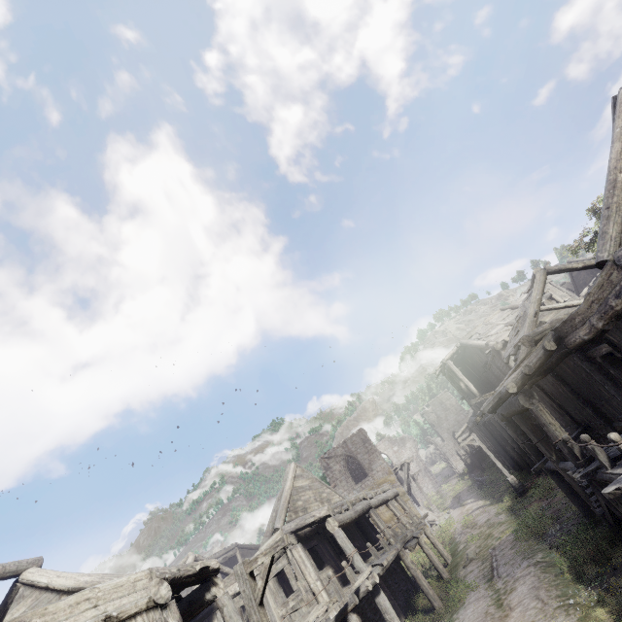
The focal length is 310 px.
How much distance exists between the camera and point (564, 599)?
27.0ft

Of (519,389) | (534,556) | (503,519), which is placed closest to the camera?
(519,389)

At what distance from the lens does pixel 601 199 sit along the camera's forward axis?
1783 cm

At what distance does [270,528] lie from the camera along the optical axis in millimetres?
16922

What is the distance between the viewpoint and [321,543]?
1504 cm

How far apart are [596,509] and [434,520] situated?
27.1 m

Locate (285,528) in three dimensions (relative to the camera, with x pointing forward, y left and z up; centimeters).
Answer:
(1387, 115, -969)

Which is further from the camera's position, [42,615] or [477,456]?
[477,456]

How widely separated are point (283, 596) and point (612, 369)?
14.7 meters

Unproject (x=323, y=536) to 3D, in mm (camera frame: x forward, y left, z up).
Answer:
(15555, -608, -11301)

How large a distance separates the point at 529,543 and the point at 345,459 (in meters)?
21.5

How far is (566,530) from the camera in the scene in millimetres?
12445

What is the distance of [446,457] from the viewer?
1994 inches

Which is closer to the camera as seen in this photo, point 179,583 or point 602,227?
point 602,227

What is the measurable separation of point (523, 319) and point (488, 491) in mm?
21480

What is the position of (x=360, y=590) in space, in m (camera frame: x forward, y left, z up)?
(10.48, -1.65, -9.42)

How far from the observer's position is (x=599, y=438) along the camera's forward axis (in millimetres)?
11891

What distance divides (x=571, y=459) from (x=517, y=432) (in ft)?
15.0

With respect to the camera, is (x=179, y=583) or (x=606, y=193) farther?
(x=179, y=583)

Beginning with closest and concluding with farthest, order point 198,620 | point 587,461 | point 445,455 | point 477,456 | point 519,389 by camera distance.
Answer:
point 587,461
point 519,389
point 198,620
point 477,456
point 445,455

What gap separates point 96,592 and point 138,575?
1.03m

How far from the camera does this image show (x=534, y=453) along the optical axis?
12.6 metres

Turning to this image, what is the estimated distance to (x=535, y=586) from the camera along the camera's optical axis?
9570 mm
